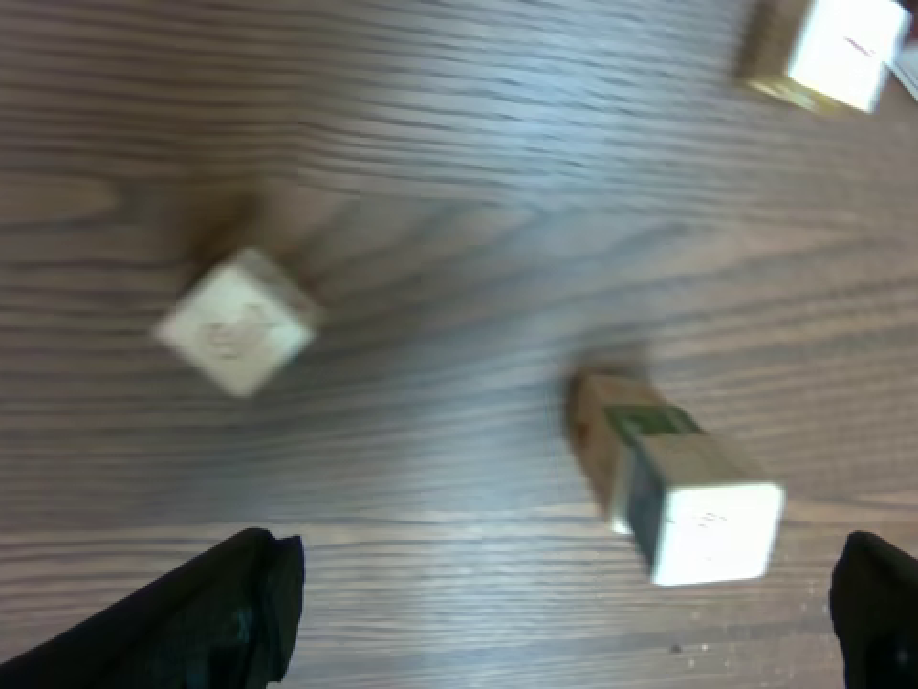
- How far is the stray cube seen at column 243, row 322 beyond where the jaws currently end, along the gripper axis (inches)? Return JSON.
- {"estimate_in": 3.5}
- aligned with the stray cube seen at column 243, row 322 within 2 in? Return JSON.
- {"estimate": false}
